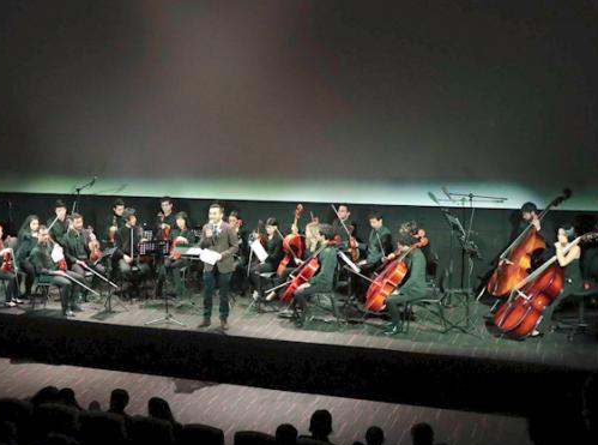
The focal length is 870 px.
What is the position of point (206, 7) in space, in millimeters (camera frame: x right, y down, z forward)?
(-1302, -3011, 12391)

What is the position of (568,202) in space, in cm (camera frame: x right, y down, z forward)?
(337, -25, 1120)

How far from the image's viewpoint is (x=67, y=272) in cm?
1065

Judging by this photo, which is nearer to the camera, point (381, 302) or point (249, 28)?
point (381, 302)

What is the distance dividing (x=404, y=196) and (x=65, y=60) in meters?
5.48

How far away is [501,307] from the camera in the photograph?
1014 centimetres

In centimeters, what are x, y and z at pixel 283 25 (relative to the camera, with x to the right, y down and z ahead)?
(-22, -268, 1209)

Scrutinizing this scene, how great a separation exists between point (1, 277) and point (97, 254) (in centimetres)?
130

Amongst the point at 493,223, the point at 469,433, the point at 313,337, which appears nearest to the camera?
the point at 469,433

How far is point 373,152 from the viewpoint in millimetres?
11933

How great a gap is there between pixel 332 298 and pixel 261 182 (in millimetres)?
2959

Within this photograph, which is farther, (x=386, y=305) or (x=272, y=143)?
(x=272, y=143)

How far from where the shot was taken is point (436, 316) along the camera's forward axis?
1055cm

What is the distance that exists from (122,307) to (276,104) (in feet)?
11.8

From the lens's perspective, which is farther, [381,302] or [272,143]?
[272,143]

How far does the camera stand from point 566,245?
9.46 m

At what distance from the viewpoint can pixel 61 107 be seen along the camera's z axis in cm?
1321

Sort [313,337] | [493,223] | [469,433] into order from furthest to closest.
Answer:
[493,223] > [313,337] > [469,433]

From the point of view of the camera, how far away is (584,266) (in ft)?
35.0

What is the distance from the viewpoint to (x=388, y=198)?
11.9 meters

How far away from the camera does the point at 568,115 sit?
36.5 ft

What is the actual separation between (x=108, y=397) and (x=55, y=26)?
6.59m

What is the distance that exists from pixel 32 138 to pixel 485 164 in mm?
6830
